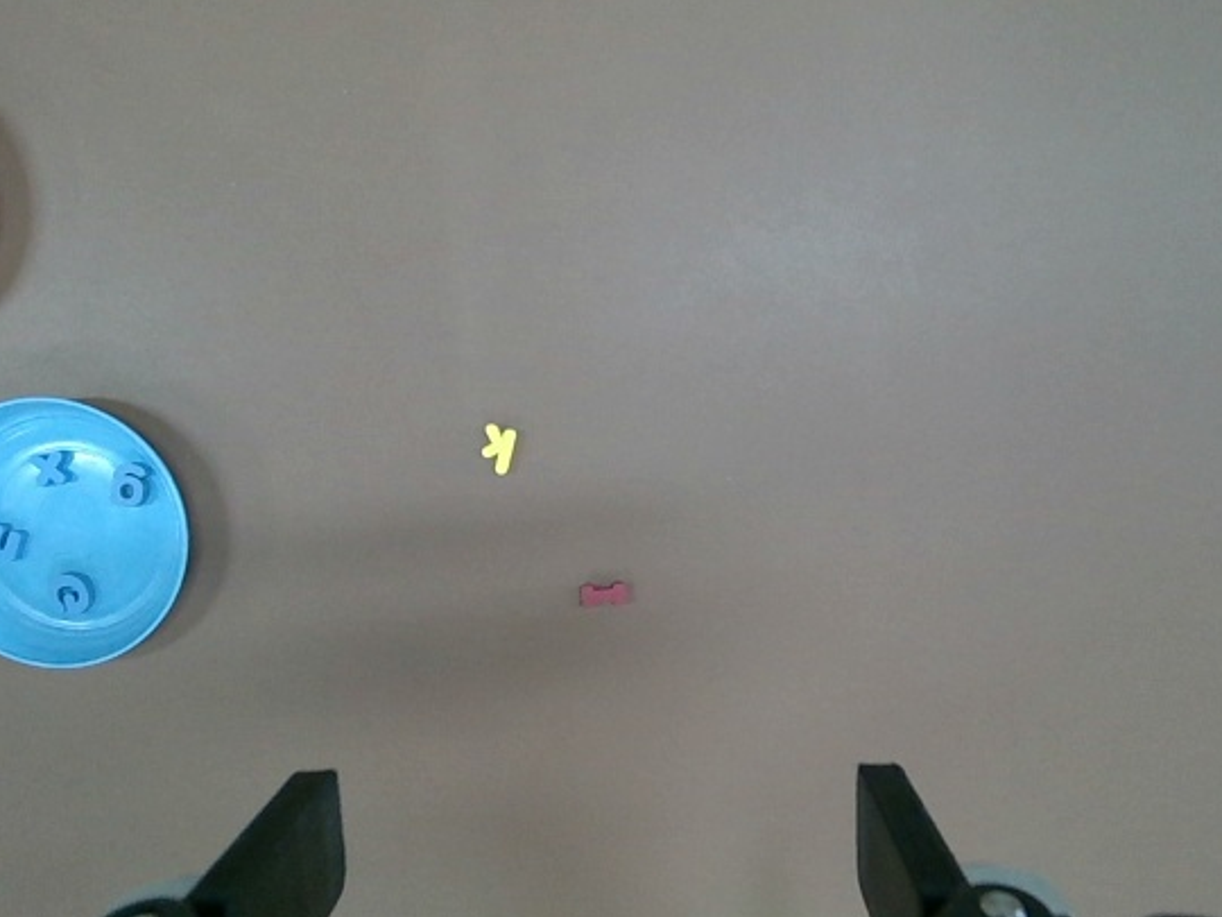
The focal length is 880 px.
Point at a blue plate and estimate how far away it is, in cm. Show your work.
Position in the image: (55, 510)
Opposite edges: (58, 399), (58, 666)
Apparent size = 666 - 399 = 267 px
True size ≈ 19.6 cm
Distance from the camera = focal length * true size / apparent size = 880 * 19.6 / 267 = 64.6 cm
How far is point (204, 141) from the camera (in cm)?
61.6
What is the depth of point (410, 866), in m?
0.681
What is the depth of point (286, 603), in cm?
65.6
